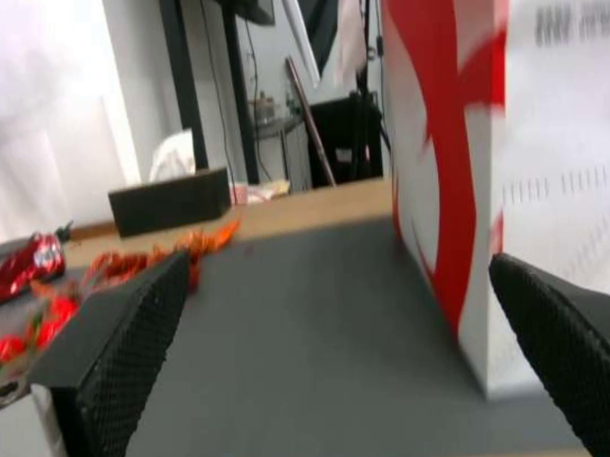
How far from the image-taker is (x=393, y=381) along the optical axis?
0.241m

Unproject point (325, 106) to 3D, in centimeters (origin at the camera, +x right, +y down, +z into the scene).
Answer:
(14.6, -66.4, 263.8)

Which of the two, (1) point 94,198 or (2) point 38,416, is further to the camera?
(1) point 94,198

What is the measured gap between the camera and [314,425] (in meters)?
0.221

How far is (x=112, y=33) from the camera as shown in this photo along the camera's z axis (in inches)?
31.64

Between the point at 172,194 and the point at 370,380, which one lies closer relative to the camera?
the point at 370,380

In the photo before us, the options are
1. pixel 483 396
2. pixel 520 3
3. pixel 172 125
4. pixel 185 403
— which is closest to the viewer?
pixel 520 3

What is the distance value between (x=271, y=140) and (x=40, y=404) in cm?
176.8

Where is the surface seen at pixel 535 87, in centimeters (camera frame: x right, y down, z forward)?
(11.5, -5.3, 17.8)

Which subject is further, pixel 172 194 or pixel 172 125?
pixel 172 125

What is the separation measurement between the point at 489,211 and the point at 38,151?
998 millimetres

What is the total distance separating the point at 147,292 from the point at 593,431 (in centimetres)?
11.1

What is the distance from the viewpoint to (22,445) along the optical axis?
0.063 metres

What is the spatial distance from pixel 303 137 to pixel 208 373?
2.321 metres

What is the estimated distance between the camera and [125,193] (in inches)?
29.17

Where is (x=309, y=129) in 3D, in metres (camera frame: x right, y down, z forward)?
(0.032, -0.529, 2.581)

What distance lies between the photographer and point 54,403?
7.3 centimetres

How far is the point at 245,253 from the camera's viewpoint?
532 millimetres

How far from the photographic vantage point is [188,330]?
1.189ft

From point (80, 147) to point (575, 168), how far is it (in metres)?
0.917

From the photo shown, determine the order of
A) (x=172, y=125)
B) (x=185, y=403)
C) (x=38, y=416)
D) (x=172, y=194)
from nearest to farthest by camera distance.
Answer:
(x=38, y=416) < (x=185, y=403) < (x=172, y=194) < (x=172, y=125)

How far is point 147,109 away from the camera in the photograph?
0.905 meters

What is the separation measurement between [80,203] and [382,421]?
87.2 cm
